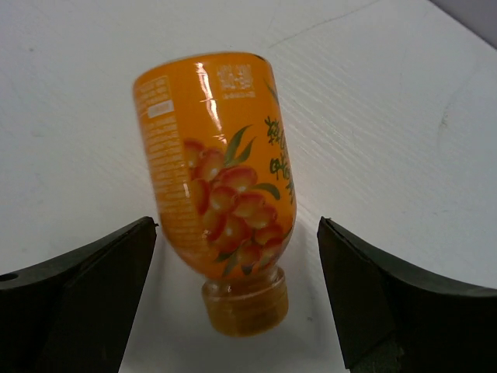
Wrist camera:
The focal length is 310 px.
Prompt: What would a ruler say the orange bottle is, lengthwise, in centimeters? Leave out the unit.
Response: 11.3

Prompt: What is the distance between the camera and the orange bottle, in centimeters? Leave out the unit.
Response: 10.7

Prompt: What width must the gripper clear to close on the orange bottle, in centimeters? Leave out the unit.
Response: 5.6

